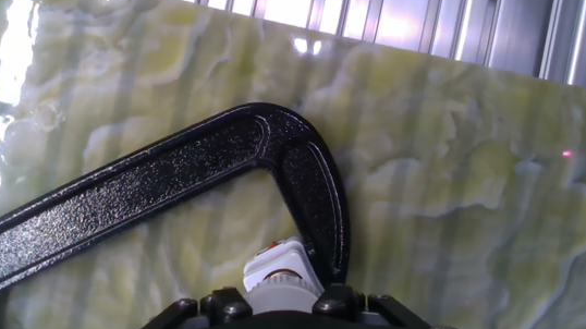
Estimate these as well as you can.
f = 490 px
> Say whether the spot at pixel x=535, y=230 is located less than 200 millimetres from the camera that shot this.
no
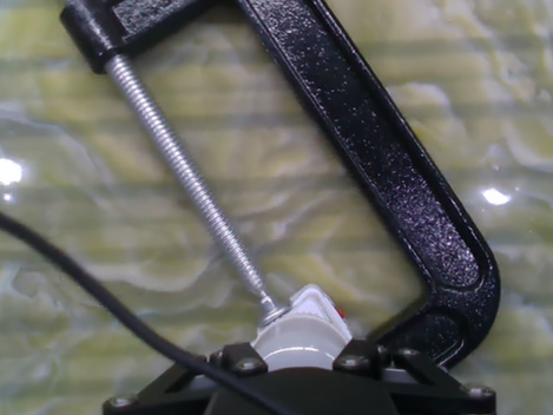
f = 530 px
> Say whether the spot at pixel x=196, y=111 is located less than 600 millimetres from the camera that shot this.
yes
